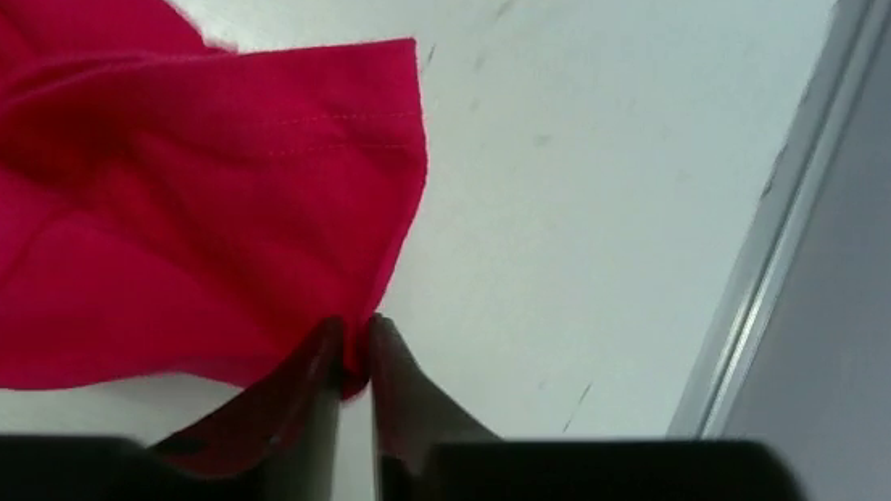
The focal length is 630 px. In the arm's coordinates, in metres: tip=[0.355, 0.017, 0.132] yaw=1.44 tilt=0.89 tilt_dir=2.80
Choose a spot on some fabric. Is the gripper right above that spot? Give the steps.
Fabric: pixel (111, 197)
Spot straight below the gripper: (355, 332)
Gap right in the picture ≈ -0.064 m
Gap up in the picture ≈ 0.035 m
Picture right, in the arm's axes = (cos(yaw), sin(yaw)) = (cos(1.44), sin(1.44)) = (0.130, 0.991)
Picture up, in the arm's axes = (-sin(yaw), cos(yaw)) = (-0.991, 0.130)
Move = gap right × picture right + gap up × picture up = -0.064 × (0.130, 0.991) + 0.035 × (-0.991, 0.130) = (-0.043, -0.059) m
New position = tip + move = (0.355, 0.017) + (-0.043, -0.059) = (0.312, -0.042) m
Distance to move = √((-0.043)² + (-0.059)²) = 0.073 m
Lined up (within 0.02 m)? 0.073 ≥ 0.02, so no
